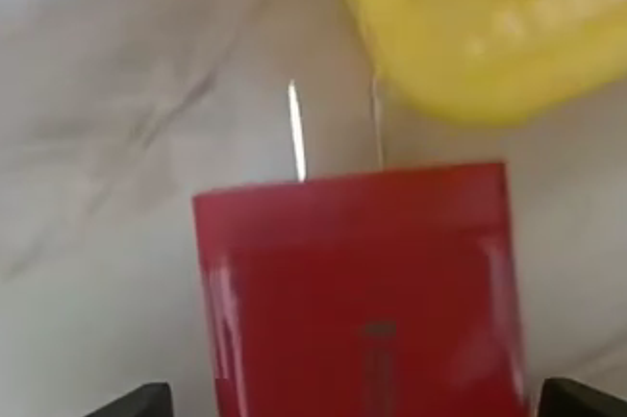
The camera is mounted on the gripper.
**Question:** From the point of view of a person staring straight into this camera, is the yellow tray seen at 591,18 toward their right or left?
A: left B: right
**Answer:** A

**Question:** To slide the yellow tray seen at 591,18 to the horizontal centre of the photo, which way should it move, right or left?
A: right B: left
**Answer:** B

